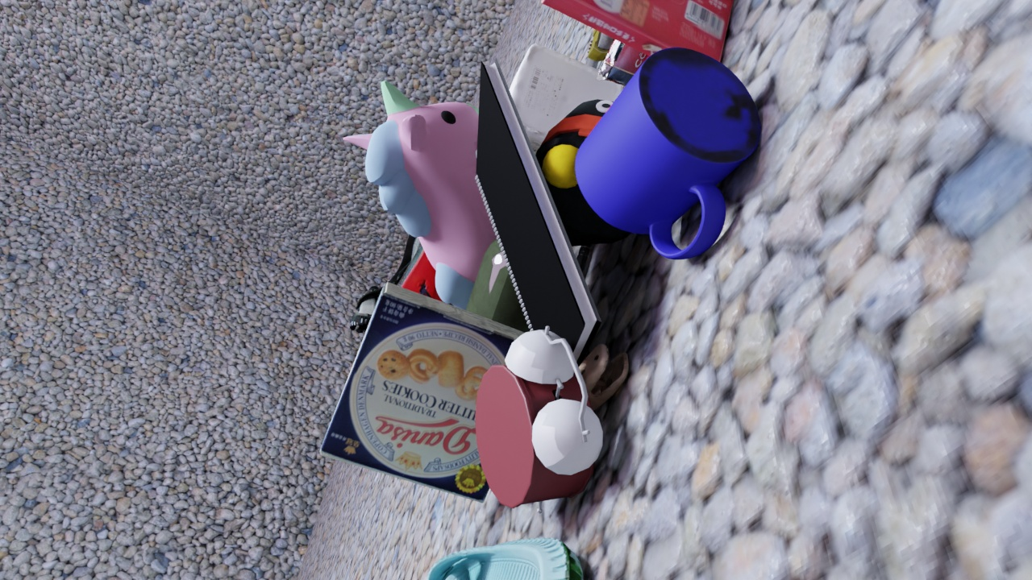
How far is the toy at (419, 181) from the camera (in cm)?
70.7
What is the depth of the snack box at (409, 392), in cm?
60.8
